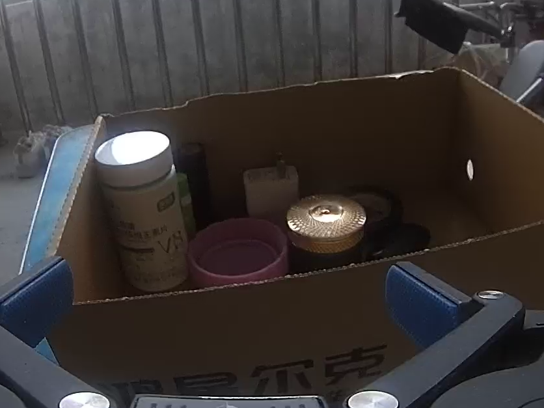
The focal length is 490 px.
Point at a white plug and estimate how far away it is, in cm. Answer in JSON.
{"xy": [271, 188], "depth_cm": 48.3}
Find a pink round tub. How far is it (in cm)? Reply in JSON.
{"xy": [238, 251], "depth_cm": 44.9}
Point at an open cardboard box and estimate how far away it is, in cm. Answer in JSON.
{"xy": [228, 345], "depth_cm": 25.2}
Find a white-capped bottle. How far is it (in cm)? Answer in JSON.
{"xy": [144, 215], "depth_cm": 41.1}
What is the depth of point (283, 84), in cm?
186.8
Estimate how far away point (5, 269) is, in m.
1.114
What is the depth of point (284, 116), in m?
0.492
